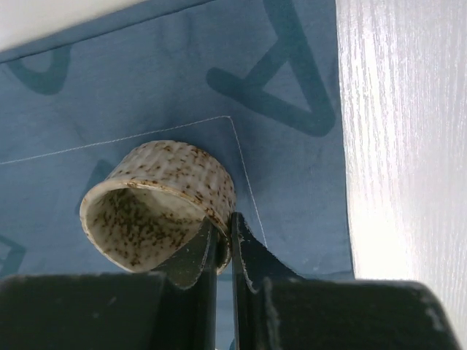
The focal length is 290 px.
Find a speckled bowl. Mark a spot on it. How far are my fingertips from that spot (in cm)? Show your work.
Where the fingertips would meet: at (226, 216), depth: about 14.9 cm
Speckled bowl: at (144, 211), depth: about 15.8 cm
Ahead = object depth - fingertip depth = 15.8 - 14.9 = 0.9 cm
Right of the fingertips: about -4.5 cm
Down from the fingertips: about -0.1 cm
Straight-line distance = sqrt(ahead^2 + right^2 + down^2) = sqrt(0.9^2 + (-4.5)^2 + (-0.1)^2) = 4.6 cm
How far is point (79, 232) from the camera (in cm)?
19.1
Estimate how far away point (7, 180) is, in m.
0.173
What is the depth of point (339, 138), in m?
0.130
